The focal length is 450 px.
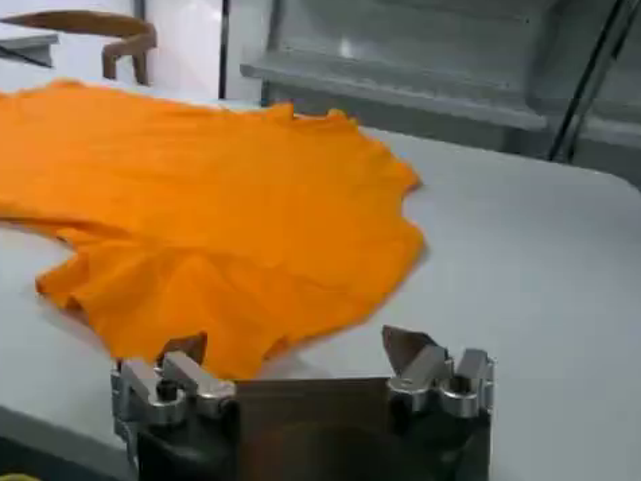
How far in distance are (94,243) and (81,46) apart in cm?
213.1

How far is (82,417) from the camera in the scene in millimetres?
193

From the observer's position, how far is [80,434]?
186mm

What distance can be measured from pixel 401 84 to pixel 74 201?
124.1 centimetres

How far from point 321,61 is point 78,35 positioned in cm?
119.1

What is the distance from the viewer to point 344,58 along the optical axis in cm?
163.9

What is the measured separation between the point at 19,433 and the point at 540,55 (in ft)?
5.607

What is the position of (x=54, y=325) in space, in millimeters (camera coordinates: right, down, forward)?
(-149, 47, 237)

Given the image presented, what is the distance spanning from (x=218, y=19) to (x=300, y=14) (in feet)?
1.595

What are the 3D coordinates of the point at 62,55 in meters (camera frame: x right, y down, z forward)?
(-1.225, -0.876, 2.029)

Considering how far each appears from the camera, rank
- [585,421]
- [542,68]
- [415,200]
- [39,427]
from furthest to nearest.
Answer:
[542,68], [415,200], [585,421], [39,427]

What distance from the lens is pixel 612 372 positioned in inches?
11.18

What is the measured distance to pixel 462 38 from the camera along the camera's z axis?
1541 mm

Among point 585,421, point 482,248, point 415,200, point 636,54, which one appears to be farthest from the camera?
point 636,54

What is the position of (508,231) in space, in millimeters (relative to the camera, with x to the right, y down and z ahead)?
(180, -9, 443)

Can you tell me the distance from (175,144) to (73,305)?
29.8 centimetres

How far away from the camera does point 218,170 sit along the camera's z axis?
456mm

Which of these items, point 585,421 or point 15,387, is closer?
point 15,387

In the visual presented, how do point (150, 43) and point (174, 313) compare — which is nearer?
point (174, 313)

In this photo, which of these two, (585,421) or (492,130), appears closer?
(585,421)

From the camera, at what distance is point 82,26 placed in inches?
71.99

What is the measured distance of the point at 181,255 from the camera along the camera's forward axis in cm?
29.7

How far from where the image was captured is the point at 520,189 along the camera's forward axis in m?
0.551
